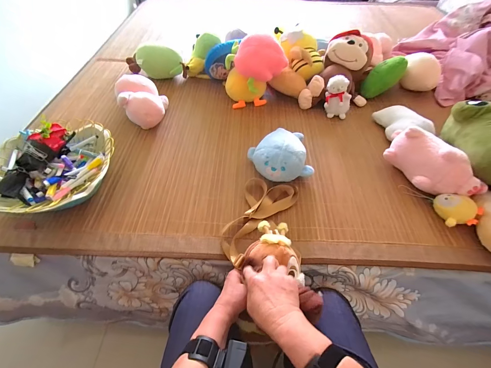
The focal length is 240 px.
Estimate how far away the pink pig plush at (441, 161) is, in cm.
62.5
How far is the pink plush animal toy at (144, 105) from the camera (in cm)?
79.1
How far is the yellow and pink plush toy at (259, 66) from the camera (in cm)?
85.0
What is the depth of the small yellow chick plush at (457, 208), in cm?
59.5
